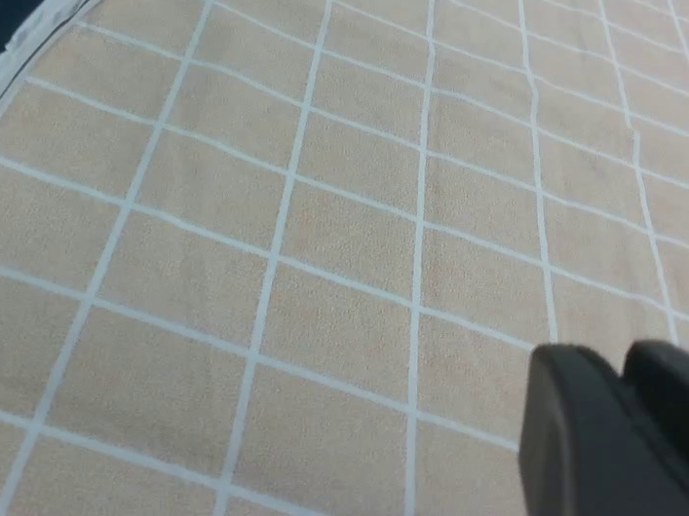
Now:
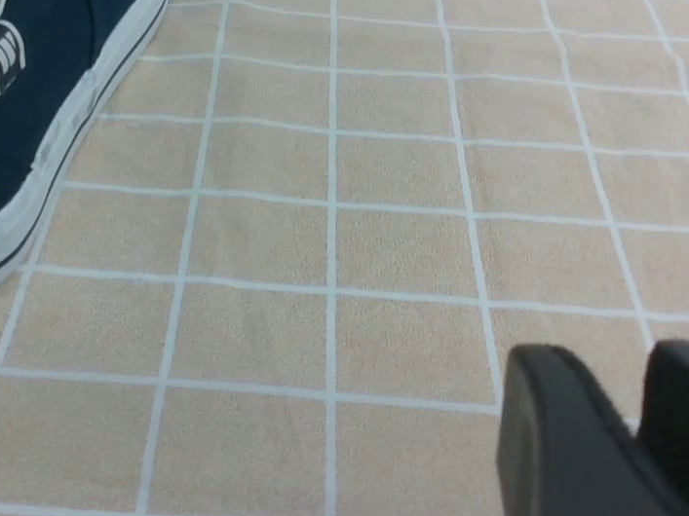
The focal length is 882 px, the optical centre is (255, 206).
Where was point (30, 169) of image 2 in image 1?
[4, 49]
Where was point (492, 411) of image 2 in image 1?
[404, 408]
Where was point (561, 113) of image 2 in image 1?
[522, 151]
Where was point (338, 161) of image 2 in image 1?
[306, 135]
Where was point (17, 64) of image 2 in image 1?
out of view
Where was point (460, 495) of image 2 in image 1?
[357, 480]
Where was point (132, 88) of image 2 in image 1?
[117, 5]
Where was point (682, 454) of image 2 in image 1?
on the gripper
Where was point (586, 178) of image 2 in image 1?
[532, 217]
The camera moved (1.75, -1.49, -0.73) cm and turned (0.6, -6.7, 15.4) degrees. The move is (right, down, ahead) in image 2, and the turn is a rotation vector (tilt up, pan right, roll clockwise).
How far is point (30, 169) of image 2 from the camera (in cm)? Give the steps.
Match in image 1: (4, 49)
Lens distortion: small
Corrected for the turn = (4, 49) rotated by (-0.6, 6.7, -15.4) degrees = (81, 119)
Disparity in x = 81 - 30 = 51 px
Pixels from centre = 81 - 255 = -174 px
Depth = (focal length * move right - pixels from centre * move ahead) / disparity = (882 * 1.75 - (-174) * (-0.73)) / 51 = (1543.5 - 127.02) / 51 = 1416.48 / 51 = 27.8 cm
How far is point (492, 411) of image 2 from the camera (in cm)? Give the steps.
Match in image 1: (404, 408)
Lens distortion: small
Corrected for the turn = (404, 408) rotated by (-0.6, 6.7, -15.4) degrees = (564, 361)
Disparity in x = 564 - 492 = 72 px
Pixels from centre = 564 - 255 = 309 px
Depth = (focal length * move right - pixels from centre * move ahead) / disparity = (882 * 1.75 - 309 * (-0.73)) / 72 = (1543.5 - (-225.57)) / 72 = 1769.07 / 72 = 24.6 cm
